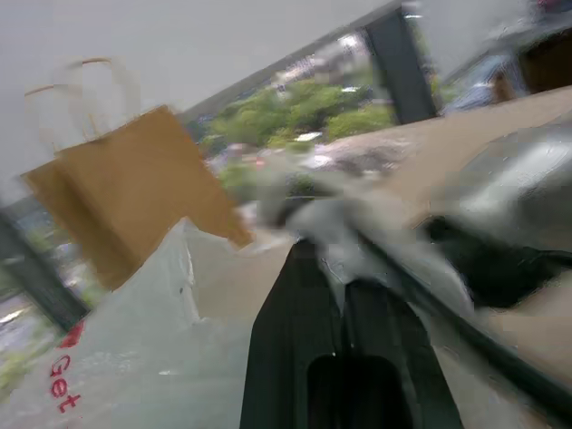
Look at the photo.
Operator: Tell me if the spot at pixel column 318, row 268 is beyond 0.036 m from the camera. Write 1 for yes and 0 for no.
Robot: 1
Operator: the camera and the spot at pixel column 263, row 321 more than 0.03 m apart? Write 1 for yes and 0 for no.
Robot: 1
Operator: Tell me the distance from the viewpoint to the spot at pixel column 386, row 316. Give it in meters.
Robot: 0.064
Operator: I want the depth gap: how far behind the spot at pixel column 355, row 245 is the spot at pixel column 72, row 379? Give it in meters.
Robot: 0.039
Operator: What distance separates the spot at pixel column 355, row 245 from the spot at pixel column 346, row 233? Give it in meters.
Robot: 0.004
